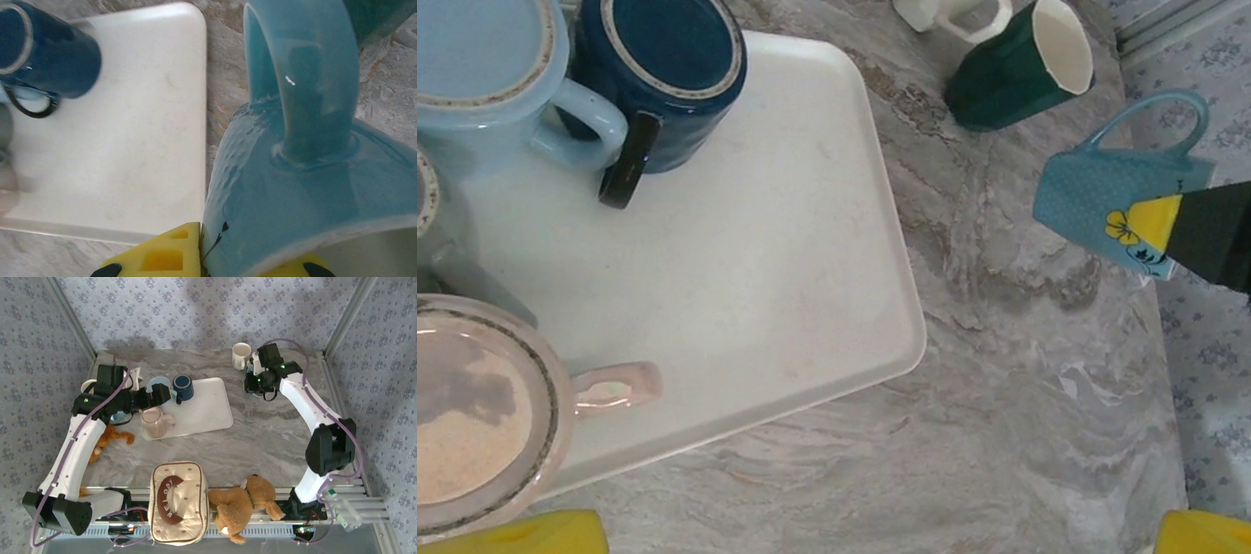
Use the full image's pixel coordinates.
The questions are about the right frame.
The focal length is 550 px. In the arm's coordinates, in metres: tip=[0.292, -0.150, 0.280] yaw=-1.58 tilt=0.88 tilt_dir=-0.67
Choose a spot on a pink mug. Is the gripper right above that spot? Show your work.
Pink mug: at (459, 419)
Spot straight below the gripper: (596, 479)
Error right in the image ≈ -0.063 m
Error up in the image ≈ 0.025 m
Image right, in the arm's axes = (cos(yaw), sin(yaw)) = (cos(-1.58), sin(-1.58)) = (-0.009, -1.000)
Image up, in the arm's axes = (-sin(yaw), cos(yaw)) = (1.000, -0.009)
Move = error right × image right + error up × image up = -0.063 × (-0.009, -1.000) + 0.025 × (1.000, -0.009) = (0.026, 0.063) m
New position = tip + move = (0.292, -0.150) + (0.026, 0.063) = (0.318, -0.087) m
Distance to move = √(0.026² + 0.063²) = 0.068 m
Lined up (within 0.02 m)? 0.068 ≥ 0.02, so no
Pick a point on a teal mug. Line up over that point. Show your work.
Teal mug: at (1110, 174)
Spot straight below the gripper: (596, 479)
Error right in the image ≈ 0.267 m
Error up in the image ≈ 0.194 m
Image right, in the arm's axes = (cos(yaw), sin(yaw)) = (cos(-1.58), sin(-1.58)) = (-0.009, -1.000)
Image up, in the arm's axes = (-sin(yaw), cos(yaw)) = (1.000, -0.009)
Move = error right × image right + error up × image up = 0.267 × (-0.009, -1.000) + 0.194 × (1.000, -0.009) = (0.192, -0.269) m
New position = tip + move = (0.292, -0.150) + (0.192, -0.269) = (0.484, -0.419) m
Distance to move = √(0.192² + (-0.269)²) = 0.330 m
Lined up before moving (within 0.02 m)? 0.330 ≥ 0.02, so no
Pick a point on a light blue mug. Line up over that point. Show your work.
Light blue mug: at (480, 70)
Spot straight below the gripper: (596, 479)
Error right in the image ≈ -0.074 m
Error up in the image ≈ 0.169 m
Image right, in the arm's axes = (cos(yaw), sin(yaw)) = (cos(-1.58), sin(-1.58)) = (-0.009, -1.000)
Image up, in the arm's axes = (-sin(yaw), cos(yaw)) = (1.000, -0.009)
Move = error right × image right + error up × image up = -0.074 × (-0.009, -1.000) + 0.169 × (1.000, -0.009) = (0.170, 0.072) m
New position = tip + move = (0.292, -0.150) + (0.170, 0.072) = (0.462, -0.078) m
Distance to move = √(0.170² + 0.072²) = 0.185 m
Lined up before moving (within 0.02 m)? 0.185 ≥ 0.02, so no
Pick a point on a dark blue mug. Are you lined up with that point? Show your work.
Dark blue mug: at (662, 63)
Spot straight below the gripper: (596, 479)
Error right in the image ≈ -0.004 m
Error up in the image ≈ 0.204 m
Image right, in the arm's axes = (cos(yaw), sin(yaw)) = (cos(-1.58), sin(-1.58)) = (-0.009, -1.000)
Image up, in the arm's axes = (-sin(yaw), cos(yaw)) = (1.000, -0.009)
Move = error right × image right + error up × image up = -0.004 × (-0.009, -1.000) + 0.204 × (1.000, -0.009) = (0.204, 0.002) m
New position = tip + move = (0.292, -0.150) + (0.204, 0.002) = (0.496, -0.148) m
Distance to move = √(0.204² + 0.002²) = 0.204 m
Lined up (within 0.02 m)? 0.204 ≥ 0.02, so no
